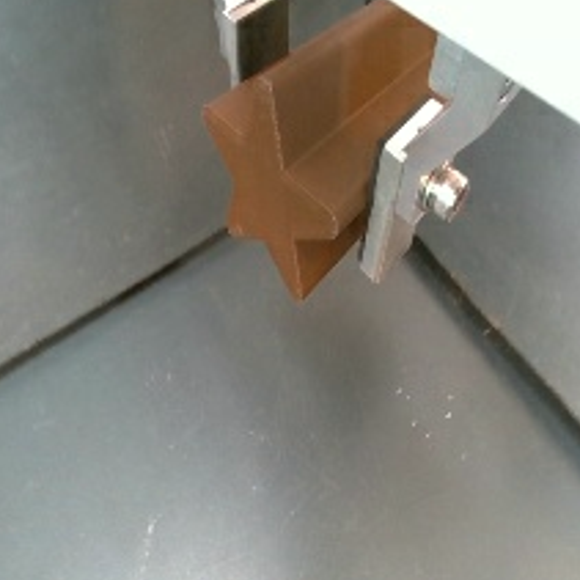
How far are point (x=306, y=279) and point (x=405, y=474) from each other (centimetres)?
About 9.6 cm, straight-line.
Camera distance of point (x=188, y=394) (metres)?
Around 0.208 m.
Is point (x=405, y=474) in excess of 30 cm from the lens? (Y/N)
N
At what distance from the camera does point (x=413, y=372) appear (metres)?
Close to 0.215 m.
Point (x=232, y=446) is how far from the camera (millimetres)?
Point (x=232, y=446) sits about 196 mm away.
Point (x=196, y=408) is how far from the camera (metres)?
That's 0.205 m.
